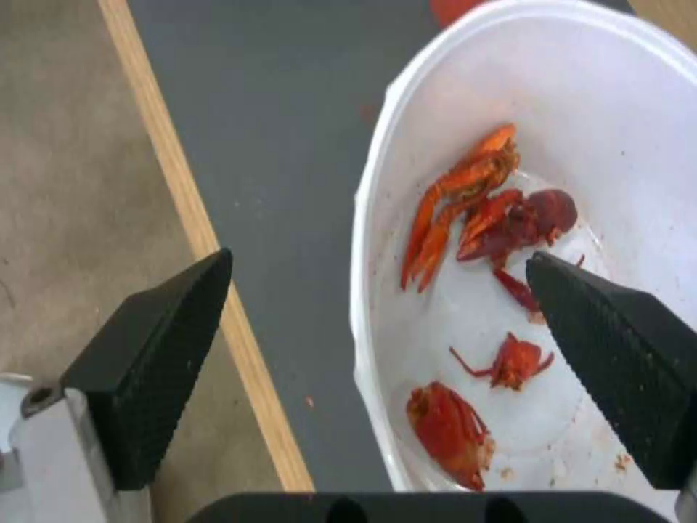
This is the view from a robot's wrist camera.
What's the camera depth reading for the surface at x=112, y=404?
1. 4.1 centimeters
2. 6.5 centimeters
2
what depth is the surface at x=404, y=210 at
1. 14.2 centimeters
2. 8.6 centimeters
3. 5.2 centimeters
4. 23.4 centimeters
4
Which has the larger distance to the camera, the surface at x=126, y=157 or the surface at x=418, y=436?
1. the surface at x=126, y=157
2. the surface at x=418, y=436
1
Estimate the real-world distance between the surface at x=126, y=157 and the surface at x=100, y=415.
1. 166.4 centimeters
2. 115.1 centimeters
2
What is the distance between the camera and the surface at x=568, y=393?
1. 13.2 centimeters
2. 69.8 centimeters
3. 40.0 centimeters
4. 23.0 centimeters
4
Is it the surface at x=574, y=30 or the surface at x=100, y=415 that's closer to the camera?
1. the surface at x=574, y=30
2. the surface at x=100, y=415
2
